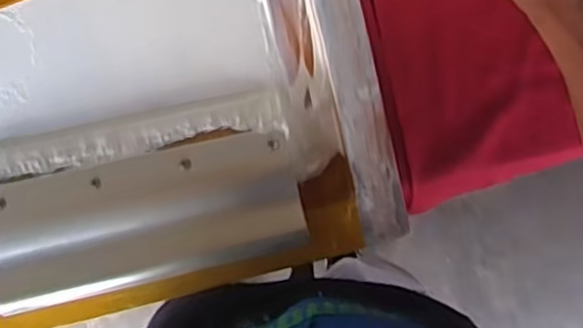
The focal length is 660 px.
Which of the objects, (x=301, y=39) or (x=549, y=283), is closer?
(x=301, y=39)

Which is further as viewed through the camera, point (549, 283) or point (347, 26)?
point (549, 283)

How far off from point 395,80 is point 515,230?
108.9 cm

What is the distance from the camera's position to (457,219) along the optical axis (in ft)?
5.234

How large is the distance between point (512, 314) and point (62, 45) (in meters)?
1.343

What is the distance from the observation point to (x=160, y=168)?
22.13 inches

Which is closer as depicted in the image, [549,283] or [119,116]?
[119,116]

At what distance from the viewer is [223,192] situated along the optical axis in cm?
56.7

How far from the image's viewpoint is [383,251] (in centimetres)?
157.6

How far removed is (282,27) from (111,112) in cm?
16.8

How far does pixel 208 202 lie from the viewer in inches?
22.37

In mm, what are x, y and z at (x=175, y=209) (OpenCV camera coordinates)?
(-98, 39, 568)

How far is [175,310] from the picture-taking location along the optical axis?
705 mm

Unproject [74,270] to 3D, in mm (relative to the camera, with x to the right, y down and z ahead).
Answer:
(-179, 89, 555)

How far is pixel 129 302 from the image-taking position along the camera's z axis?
0.577 meters

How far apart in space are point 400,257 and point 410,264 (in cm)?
3.4

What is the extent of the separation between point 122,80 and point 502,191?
46.61 inches

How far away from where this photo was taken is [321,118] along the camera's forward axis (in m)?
0.602

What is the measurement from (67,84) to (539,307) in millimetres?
1338

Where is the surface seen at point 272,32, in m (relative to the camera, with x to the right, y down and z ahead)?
(-0.017, -0.118, 0.599)

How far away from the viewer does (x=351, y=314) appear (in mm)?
467
